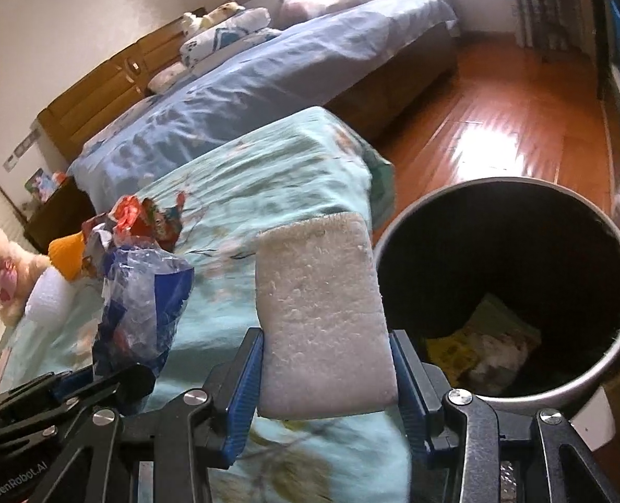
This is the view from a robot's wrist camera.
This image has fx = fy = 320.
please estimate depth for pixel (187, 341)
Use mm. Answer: 208
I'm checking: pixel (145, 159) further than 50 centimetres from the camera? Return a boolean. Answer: True
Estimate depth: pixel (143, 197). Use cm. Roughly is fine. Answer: 48
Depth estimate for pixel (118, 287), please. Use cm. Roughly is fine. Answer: 14
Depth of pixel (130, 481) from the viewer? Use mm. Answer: 56
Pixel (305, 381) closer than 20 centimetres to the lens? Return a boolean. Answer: True
